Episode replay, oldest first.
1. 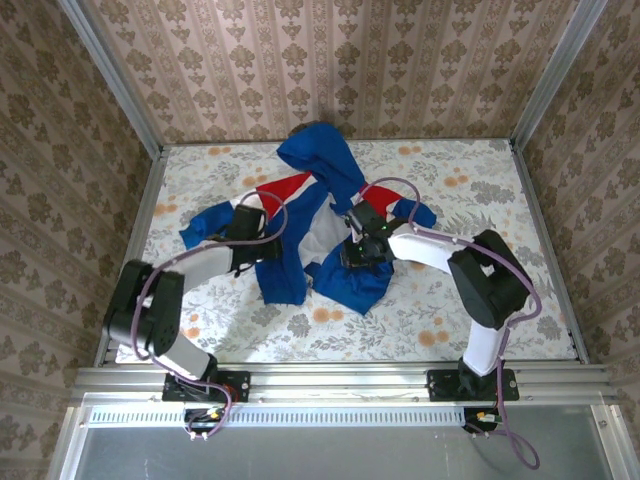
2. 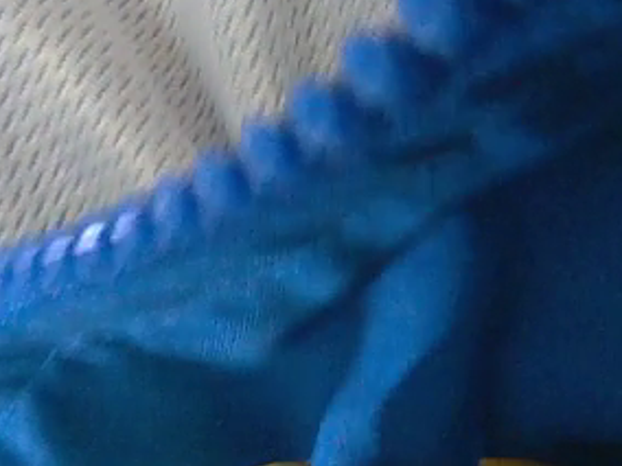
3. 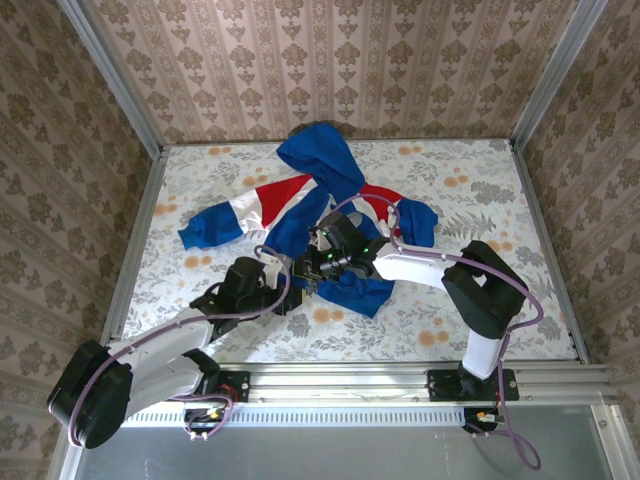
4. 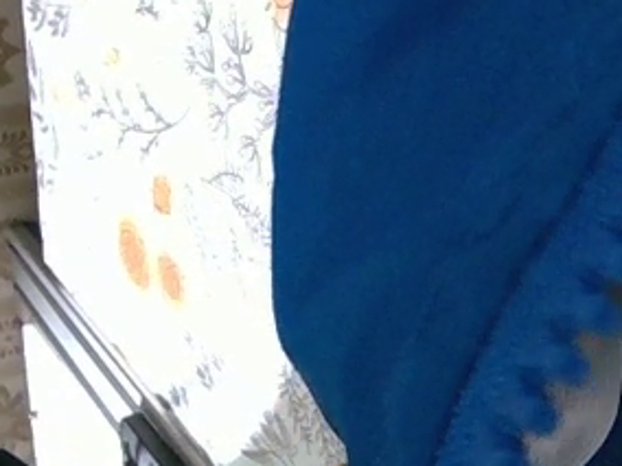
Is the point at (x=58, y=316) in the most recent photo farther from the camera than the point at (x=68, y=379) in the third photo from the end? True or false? true
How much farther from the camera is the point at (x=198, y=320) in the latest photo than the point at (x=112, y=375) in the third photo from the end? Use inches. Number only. 10.1
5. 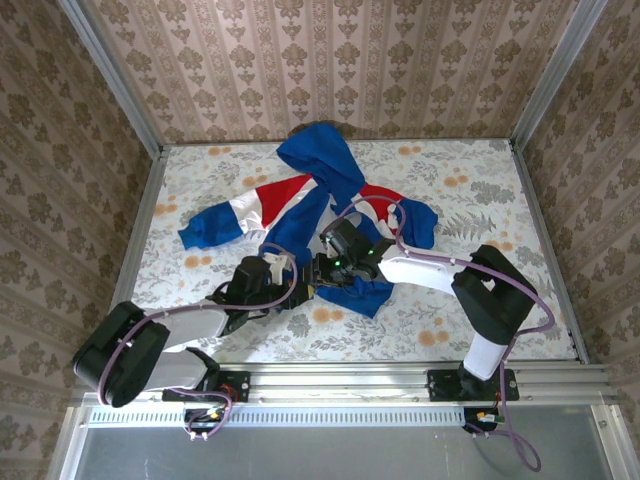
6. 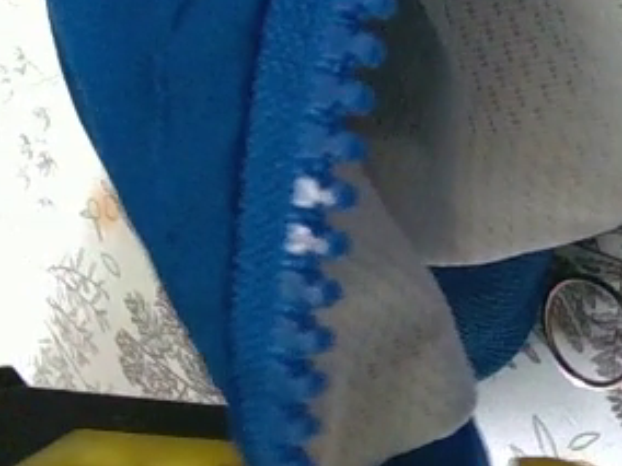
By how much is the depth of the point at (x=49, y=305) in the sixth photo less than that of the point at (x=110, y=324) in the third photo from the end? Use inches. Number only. 6.9
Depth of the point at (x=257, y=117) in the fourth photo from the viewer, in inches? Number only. 11.1
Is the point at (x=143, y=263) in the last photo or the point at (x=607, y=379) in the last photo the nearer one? point at (x=607, y=379) in the last photo
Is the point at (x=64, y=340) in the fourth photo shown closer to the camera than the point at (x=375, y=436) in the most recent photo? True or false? false
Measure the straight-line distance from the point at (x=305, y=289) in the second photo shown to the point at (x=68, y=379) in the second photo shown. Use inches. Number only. 1.4
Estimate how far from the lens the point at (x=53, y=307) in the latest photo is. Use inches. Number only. 11.2
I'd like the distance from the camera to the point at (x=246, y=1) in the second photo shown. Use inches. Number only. 4.1
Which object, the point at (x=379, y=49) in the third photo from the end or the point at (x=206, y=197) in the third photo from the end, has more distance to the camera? point at (x=206, y=197) in the third photo from the end
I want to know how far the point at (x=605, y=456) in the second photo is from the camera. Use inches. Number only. 3.3
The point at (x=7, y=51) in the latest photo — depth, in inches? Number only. 10.6
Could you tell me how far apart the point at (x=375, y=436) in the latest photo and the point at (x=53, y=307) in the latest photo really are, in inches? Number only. 8.6
